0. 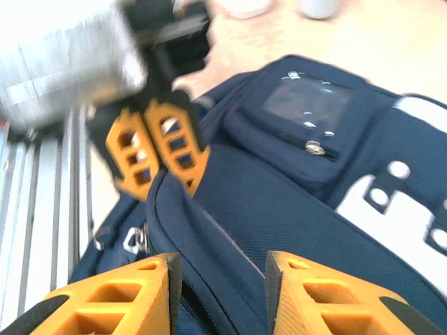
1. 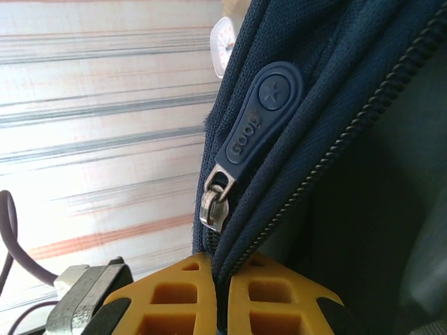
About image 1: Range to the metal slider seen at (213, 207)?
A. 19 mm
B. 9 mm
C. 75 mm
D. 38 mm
C
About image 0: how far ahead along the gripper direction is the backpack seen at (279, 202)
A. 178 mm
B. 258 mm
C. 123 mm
C
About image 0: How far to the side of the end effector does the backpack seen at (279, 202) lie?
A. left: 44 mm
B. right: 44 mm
B
